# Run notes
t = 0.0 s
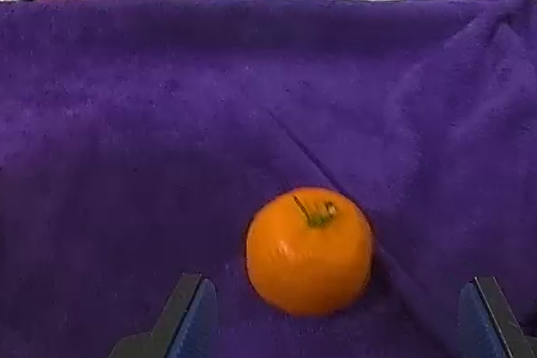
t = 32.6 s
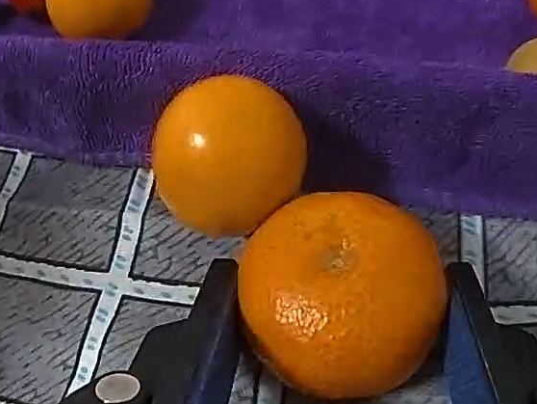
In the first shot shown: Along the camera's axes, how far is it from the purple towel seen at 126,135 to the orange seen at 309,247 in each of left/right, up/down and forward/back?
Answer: 0.088 metres to the right; 0.036 metres down; 0.074 metres back
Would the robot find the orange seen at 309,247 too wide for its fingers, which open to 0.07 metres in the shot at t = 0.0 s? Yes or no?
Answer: no
